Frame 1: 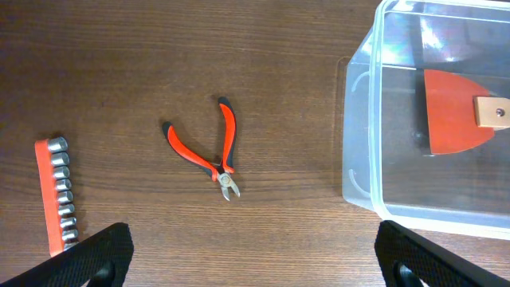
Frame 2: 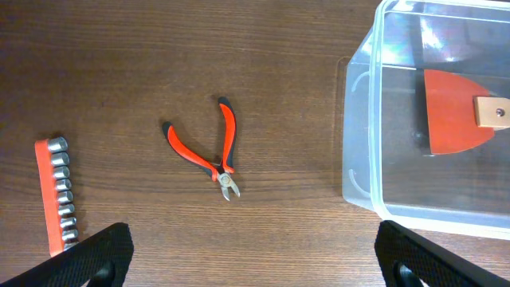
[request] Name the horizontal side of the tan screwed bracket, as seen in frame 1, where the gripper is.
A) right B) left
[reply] B
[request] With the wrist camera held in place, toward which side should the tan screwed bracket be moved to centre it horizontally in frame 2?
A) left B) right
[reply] A
